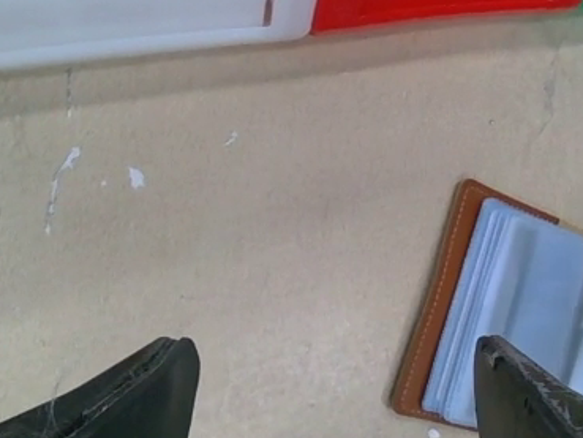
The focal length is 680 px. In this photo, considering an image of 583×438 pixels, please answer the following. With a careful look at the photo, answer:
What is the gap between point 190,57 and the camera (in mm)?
249

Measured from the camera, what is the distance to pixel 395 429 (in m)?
0.28

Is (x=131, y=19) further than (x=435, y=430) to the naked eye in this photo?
No

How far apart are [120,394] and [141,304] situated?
0.14m

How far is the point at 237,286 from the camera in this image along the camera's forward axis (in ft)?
0.85

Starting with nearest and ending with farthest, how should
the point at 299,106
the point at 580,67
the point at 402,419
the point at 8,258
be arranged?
the point at 8,258 < the point at 299,106 < the point at 402,419 < the point at 580,67

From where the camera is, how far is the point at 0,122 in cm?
23.0

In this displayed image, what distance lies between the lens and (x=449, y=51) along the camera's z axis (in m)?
0.28

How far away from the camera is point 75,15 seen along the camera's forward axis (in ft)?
0.65

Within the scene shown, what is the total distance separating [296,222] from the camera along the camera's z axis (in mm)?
265

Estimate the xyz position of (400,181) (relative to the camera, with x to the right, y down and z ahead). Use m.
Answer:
(0.046, -0.016, 0.279)

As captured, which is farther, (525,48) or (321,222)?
(525,48)

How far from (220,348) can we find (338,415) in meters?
0.06

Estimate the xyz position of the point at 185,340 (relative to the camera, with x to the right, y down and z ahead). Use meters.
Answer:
(-0.021, 0.025, 0.143)

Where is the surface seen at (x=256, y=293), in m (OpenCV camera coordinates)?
(-0.012, 0.028, 0.260)

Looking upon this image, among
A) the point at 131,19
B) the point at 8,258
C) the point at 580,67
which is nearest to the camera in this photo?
the point at 131,19

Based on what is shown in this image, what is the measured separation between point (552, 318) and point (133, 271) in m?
0.18

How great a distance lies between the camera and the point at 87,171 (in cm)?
23.9

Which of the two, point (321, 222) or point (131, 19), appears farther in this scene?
point (321, 222)

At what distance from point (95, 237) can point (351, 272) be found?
0.321 ft

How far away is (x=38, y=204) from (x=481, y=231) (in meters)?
0.17

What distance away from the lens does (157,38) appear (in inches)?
8.40

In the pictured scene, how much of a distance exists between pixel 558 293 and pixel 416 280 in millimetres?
68
